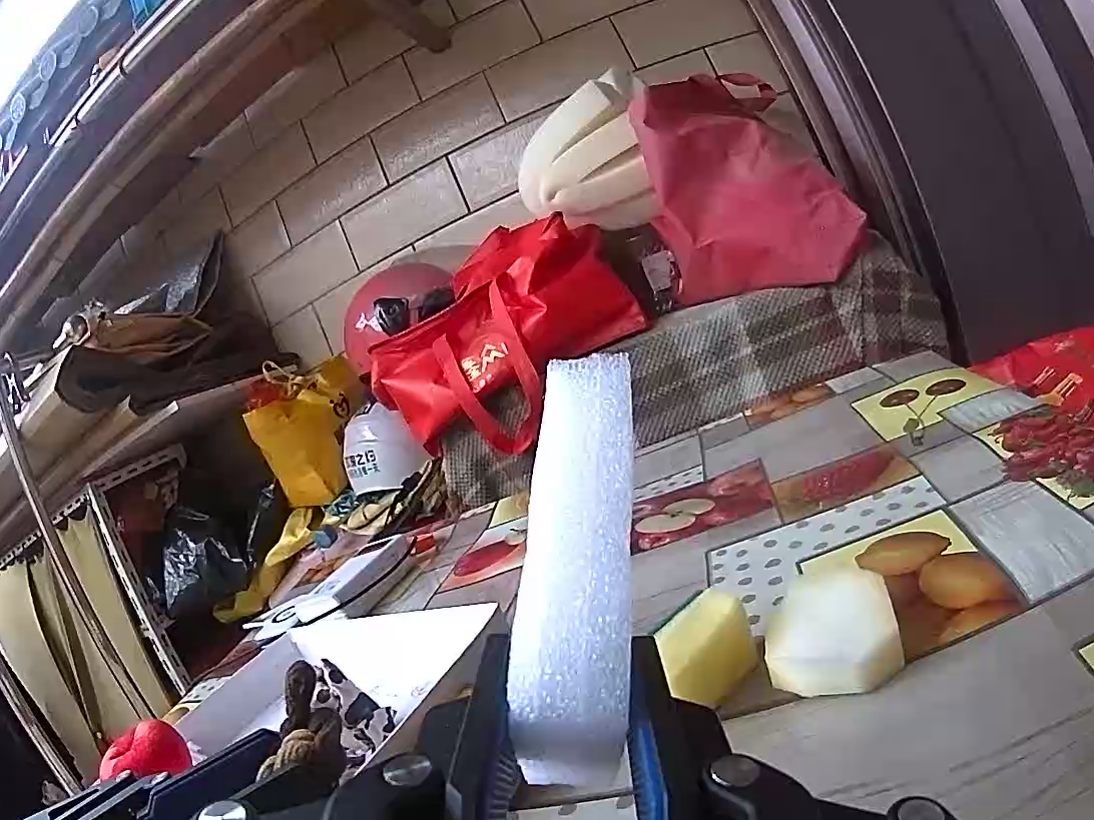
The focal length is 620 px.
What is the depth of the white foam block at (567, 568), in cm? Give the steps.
True size ≈ 1.9 cm
Endpoints: (523, 568), (629, 570)
Size in pixels = √((629 - 523)² + (570 - 568)²) = 106 px
Distance = focal length · true size / size in pixels = 620 · 1.9 / 106 = 11.1 cm
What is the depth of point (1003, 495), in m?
0.298
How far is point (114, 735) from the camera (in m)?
1.221
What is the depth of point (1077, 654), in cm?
17.5
